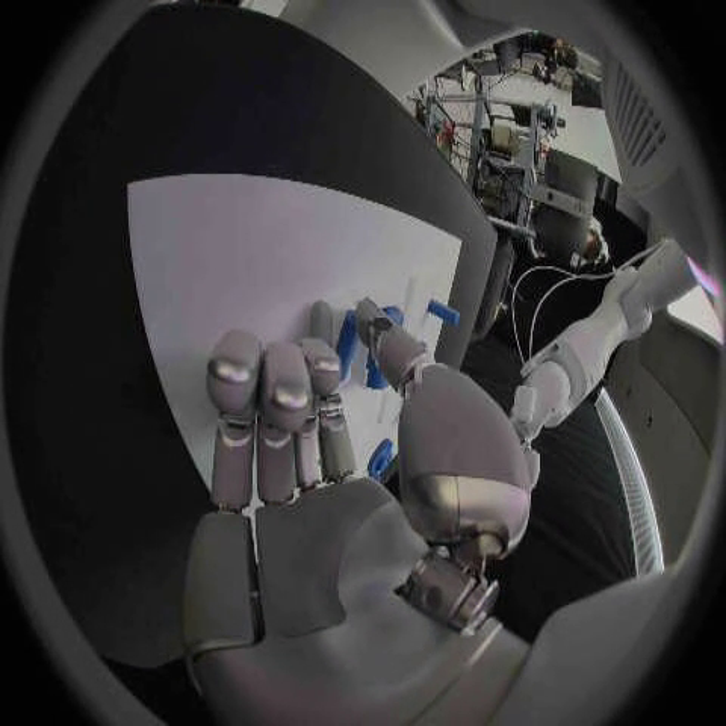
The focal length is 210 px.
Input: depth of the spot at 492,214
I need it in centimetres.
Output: 96.8 centimetres.
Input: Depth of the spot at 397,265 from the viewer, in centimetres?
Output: 18.6 centimetres.
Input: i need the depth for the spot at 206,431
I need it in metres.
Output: 0.107 metres.
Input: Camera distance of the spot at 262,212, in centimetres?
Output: 8.8 centimetres.
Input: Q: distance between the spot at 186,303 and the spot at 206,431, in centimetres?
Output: 6.8 centimetres.
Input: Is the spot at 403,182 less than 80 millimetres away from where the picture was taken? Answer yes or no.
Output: No.
